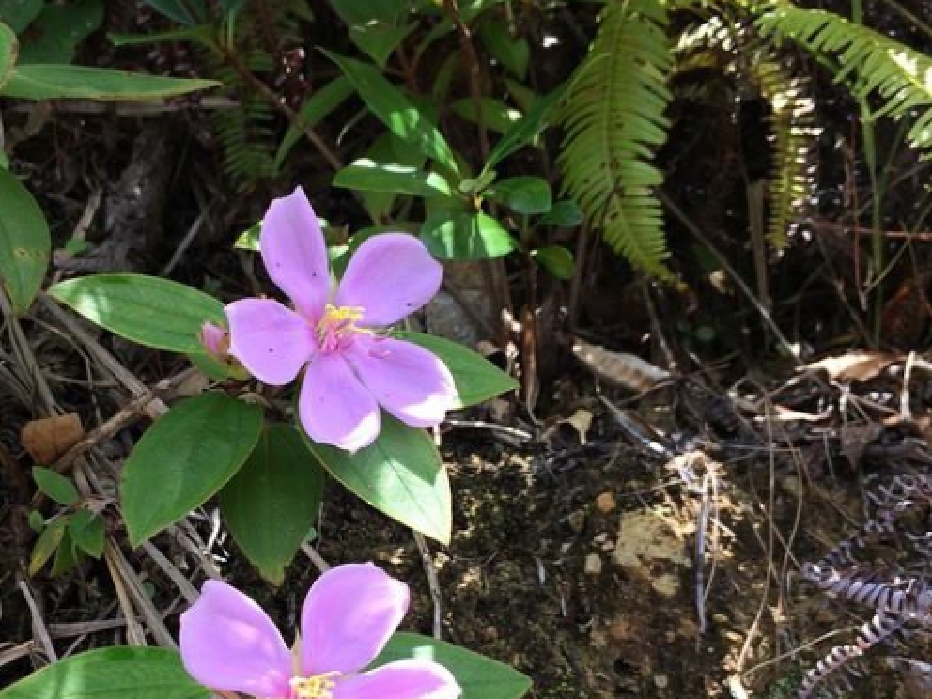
the depth at point (714, 248)? A rough figure will do.
approximately 710 mm

the depth at the purple flower petal seen at (295, 254)? A rough figure will do.
approximately 508 mm

the depth at the fern frond seen at (621, 132)? A rough figure will do.
approximately 636 mm

the depth at point (493, 493)? A rough figure will do.
approximately 617 mm

the depth at the dead leaf seen at (854, 365)? A rough figure will do.
approximately 653 mm

the depth at point (861, 267)? A rough figure will do.
approximately 687 mm

is point (912, 14) closer than 400 mm to the camera
Return a boolean.
false

How far is the dead leaf seen at (854, 365) to the fern frond seen at (621, 132)? A rough figure will do.
approximately 129 mm

